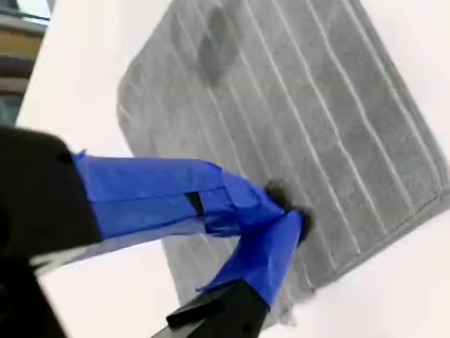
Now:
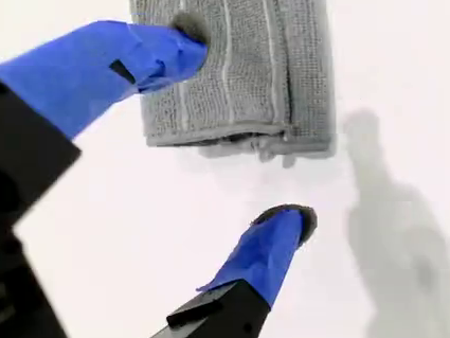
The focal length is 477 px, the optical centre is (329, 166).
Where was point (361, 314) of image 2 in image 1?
out of view
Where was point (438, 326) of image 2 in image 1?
out of view
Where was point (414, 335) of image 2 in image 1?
out of view
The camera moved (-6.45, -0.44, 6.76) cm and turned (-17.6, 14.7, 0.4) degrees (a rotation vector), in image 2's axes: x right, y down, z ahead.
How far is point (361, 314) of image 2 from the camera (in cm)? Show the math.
Same point in image 1: out of view, so can't triangulate
Depth ≈ 20.4 cm
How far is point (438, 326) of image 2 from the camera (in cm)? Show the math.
Same point in image 1: out of view, so can't triangulate
Depth ≈ 19.7 cm
